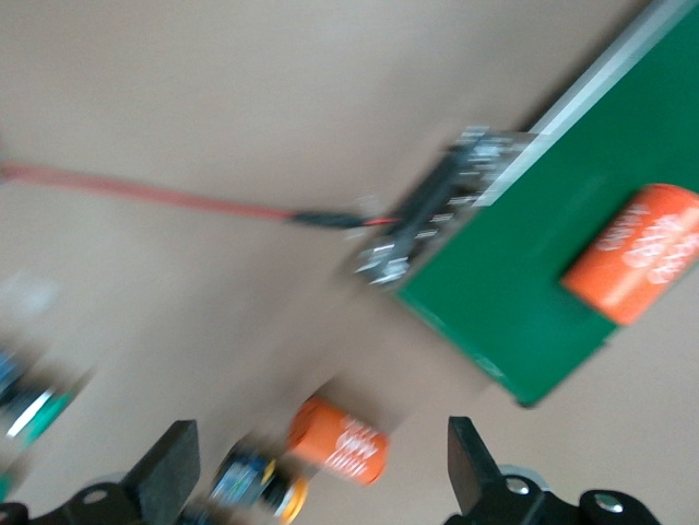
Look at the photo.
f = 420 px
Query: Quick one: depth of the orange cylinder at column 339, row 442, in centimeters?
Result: 34.6 cm.
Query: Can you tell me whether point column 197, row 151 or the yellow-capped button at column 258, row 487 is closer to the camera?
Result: Point column 197, row 151.
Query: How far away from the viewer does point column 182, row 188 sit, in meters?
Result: 0.300 m.
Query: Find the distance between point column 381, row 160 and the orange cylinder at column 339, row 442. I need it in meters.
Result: 0.227 m.
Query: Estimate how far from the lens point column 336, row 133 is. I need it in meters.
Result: 0.301 m.
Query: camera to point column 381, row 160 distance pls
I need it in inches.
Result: 12.3 in.
